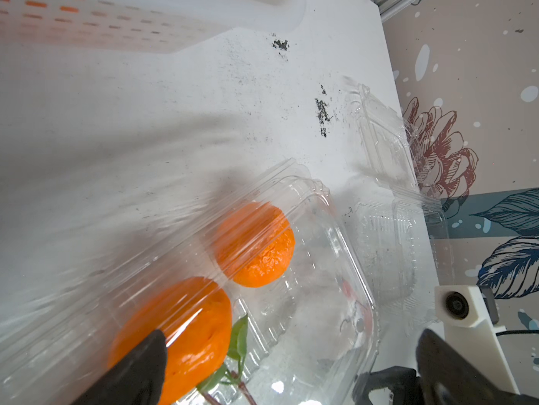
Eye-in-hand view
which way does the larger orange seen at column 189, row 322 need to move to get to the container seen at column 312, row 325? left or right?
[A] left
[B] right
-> [B] right
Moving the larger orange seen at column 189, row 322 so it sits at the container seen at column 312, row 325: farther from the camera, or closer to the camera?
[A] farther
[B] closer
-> [A] farther
